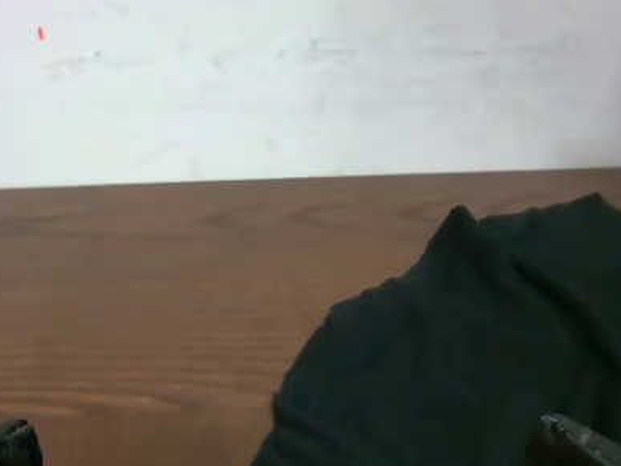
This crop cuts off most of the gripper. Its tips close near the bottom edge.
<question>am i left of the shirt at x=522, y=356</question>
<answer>Yes.</answer>
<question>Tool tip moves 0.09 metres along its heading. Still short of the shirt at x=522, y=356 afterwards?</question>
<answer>Yes.</answer>
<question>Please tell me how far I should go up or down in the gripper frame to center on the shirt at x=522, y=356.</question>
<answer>0.142 metres down.</answer>
